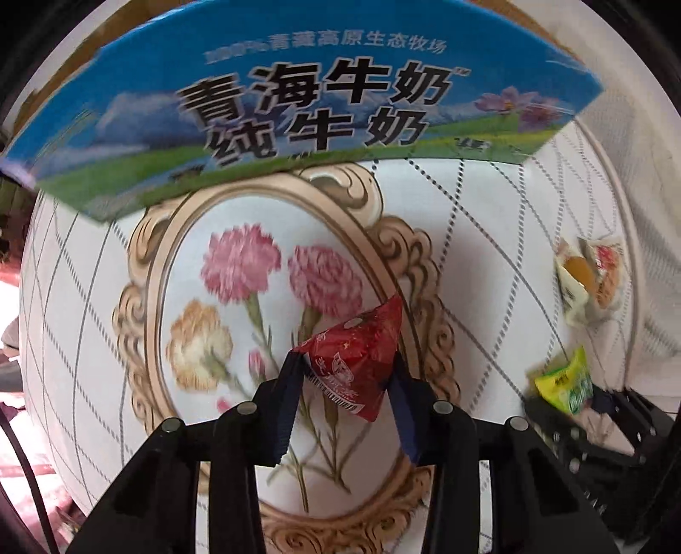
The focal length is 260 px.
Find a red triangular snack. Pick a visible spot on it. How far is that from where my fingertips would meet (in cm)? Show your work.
Where the fingertips would meet: at (342, 357), depth ≈ 13.1 cm
Red triangular snack: at (360, 362), depth ≈ 10.1 cm
Forward = object depth − fingertip depth = 10.1 − 13.1 = -3.0 cm
Right of the fingertips ≈ 0.7 cm
Down from the fingertips ≈ -0.5 cm
Straight-line distance = √(forward² + right² + down²) = √((-3.0)² + 0.7² + (-0.5)²) = 3.1 cm
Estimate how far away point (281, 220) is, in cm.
14.4
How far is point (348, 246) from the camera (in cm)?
14.5
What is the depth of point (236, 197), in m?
0.143
